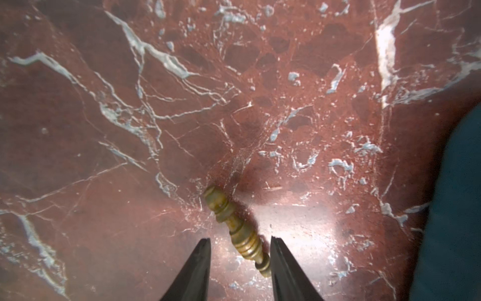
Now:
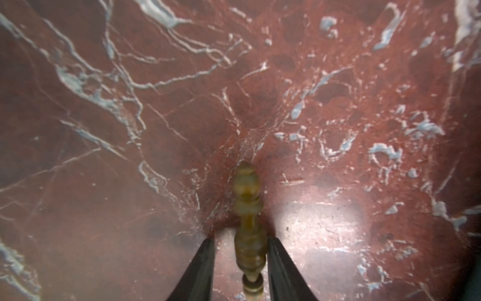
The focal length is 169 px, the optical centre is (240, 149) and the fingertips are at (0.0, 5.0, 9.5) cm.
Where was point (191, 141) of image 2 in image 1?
[196, 157]
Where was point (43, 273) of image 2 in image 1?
[70, 266]
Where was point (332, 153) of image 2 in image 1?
[302, 166]
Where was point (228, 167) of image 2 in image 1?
[224, 177]
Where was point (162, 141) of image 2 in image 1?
[174, 157]
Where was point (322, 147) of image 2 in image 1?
[294, 162]
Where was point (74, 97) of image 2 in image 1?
[111, 125]
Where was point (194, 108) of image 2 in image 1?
[199, 133]
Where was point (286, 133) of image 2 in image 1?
[267, 151]
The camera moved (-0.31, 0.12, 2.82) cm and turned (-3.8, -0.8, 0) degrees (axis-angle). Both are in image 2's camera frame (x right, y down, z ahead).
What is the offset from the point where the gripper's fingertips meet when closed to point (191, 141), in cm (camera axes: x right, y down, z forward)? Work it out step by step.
In image 1: (196, 157)
Lens distortion: small
Without the rotation = (196, 157) rotated by (3.8, 0.8, 0) degrees = (199, 146)
Parallax in x = 199 - 191 = 8 px, too small to triangulate
Depth ~ 8.3 cm
Right of the camera = (x - centre x) * depth / focal length = (191 - 240) * 8.3 / 169 = -2.4 cm
Down from the camera = (y - centre y) * depth / focal length = (141 - 149) * 8.3 / 169 = -0.4 cm
From the fingertips = (right, down, depth) - fingertips = (-2.4, -0.4, 8.3) - (0.0, 5.0, 9.5) = (-2.4, -5.4, -1.2) cm
If I closed now, would that point be between the fingertips? no
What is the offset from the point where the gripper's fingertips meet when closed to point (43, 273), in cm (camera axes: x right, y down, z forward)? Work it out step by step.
In image 1: (70, 266)
Lens distortion: small
Without the rotation = (70, 266) rotated by (3.8, 0.8, 0) degrees = (82, 249)
Parallax in x = 82 - 43 = 39 px
Pixels from centre = 82 - 240 = -158 px
Depth = (focal length * move right - pixels from centre * move ahead) / parallax = (169 * (-0.31) - (-158) * 2.82) / 39 = (-52.39 - (-445.56)) / 39 = 393.17 / 39 = 10.1 cm
Right of the camera ~ -11.8 cm
Down from the camera ~ 6.9 cm
From the fingertips = (right, down, depth) - fingertips = (-11.8, 6.9, 10.1) - (0.0, 5.0, 9.5) = (-11.8, 1.9, 0.6) cm
If I closed now, would that point be between the fingertips? no
